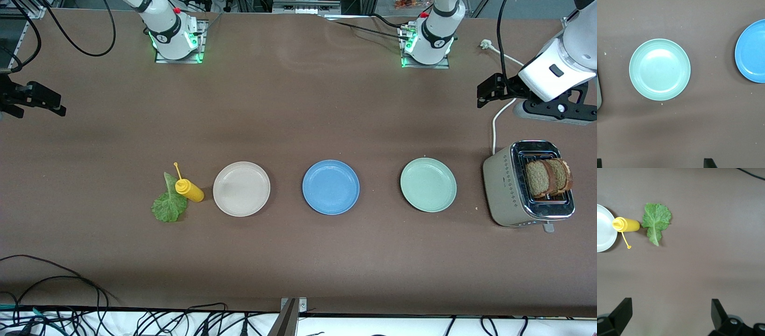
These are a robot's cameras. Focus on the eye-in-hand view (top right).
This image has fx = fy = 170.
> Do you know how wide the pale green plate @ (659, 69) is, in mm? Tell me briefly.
The real-world width of the pale green plate @ (659, 69) is close to 199 millimetres.
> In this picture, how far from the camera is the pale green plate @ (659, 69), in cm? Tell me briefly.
The camera sees the pale green plate @ (659, 69) at a depth of 57.3 centimetres.
